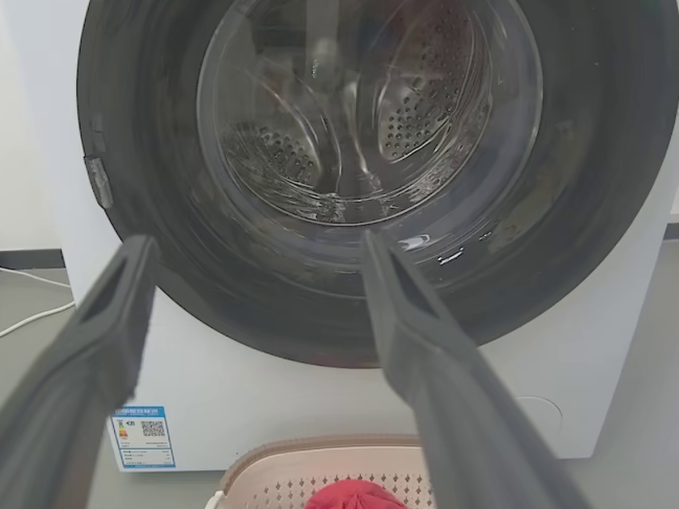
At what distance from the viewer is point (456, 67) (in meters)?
0.47

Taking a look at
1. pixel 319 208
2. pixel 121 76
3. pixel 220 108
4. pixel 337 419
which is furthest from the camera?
pixel 337 419

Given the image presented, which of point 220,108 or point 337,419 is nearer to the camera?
point 220,108

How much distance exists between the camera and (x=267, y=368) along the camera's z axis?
0.58 metres

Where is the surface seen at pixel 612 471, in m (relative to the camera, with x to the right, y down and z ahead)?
(0.354, 0.283, 0.721)

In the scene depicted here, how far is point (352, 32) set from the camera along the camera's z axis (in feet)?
1.46

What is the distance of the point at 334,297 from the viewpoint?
50.4cm

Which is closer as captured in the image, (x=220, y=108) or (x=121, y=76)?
(x=121, y=76)

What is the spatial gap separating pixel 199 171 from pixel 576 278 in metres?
0.36

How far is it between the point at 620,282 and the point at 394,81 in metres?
0.32

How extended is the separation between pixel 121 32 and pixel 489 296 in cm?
39.6

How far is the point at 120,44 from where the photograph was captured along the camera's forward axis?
0.38m

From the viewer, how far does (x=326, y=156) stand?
1.695ft

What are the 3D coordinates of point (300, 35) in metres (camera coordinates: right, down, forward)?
(-0.034, -0.195, 0.439)

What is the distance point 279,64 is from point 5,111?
820mm

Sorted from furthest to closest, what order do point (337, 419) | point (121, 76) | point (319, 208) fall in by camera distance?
point (337, 419) → point (319, 208) → point (121, 76)

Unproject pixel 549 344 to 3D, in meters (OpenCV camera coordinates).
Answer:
(0.230, 0.098, 0.601)

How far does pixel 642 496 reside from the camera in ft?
2.26

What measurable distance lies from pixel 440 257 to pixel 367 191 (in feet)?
0.33

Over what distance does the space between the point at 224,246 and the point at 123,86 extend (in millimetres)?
170

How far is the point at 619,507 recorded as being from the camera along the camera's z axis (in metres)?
0.68

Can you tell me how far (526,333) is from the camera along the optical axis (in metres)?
0.59

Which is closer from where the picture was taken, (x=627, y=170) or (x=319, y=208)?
(x=627, y=170)
